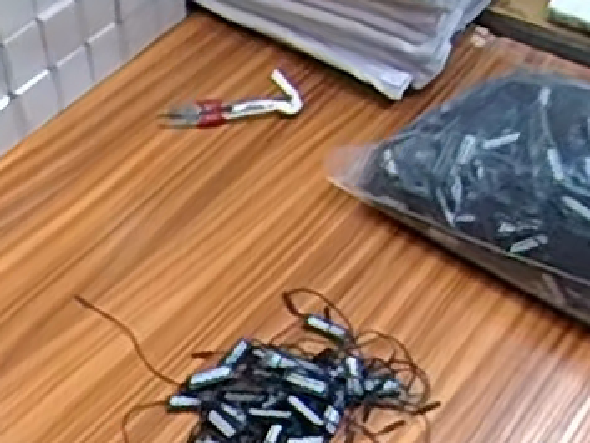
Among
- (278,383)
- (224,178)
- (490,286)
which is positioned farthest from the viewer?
(224,178)

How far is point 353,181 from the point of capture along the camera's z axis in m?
0.659

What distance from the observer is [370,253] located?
0.648m

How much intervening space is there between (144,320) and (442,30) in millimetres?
297

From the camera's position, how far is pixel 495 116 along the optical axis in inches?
25.04

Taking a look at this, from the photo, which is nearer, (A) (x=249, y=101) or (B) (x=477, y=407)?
(B) (x=477, y=407)

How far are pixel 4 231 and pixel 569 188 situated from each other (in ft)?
1.215

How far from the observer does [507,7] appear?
2.697 feet

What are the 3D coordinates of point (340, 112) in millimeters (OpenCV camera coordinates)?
(34, -83, 741)

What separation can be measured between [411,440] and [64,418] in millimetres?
196

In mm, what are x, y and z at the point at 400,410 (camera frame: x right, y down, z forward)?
(58, 105, 560)

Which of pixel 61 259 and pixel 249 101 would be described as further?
pixel 249 101

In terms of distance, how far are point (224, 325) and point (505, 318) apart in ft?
0.563

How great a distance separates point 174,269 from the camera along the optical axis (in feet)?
2.102

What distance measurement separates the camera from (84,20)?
0.731m

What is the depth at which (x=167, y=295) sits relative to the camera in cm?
62.3

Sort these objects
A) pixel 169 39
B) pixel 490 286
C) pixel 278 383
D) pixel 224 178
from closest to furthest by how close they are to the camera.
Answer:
pixel 278 383 < pixel 490 286 < pixel 224 178 < pixel 169 39

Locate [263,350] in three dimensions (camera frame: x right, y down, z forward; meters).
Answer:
(-0.019, 0.075, 0.576)

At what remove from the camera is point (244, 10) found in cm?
79.8

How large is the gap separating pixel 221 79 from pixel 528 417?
36.2 cm

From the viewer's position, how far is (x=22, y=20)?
677mm

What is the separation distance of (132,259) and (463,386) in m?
0.227

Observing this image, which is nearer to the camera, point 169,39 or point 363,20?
point 363,20
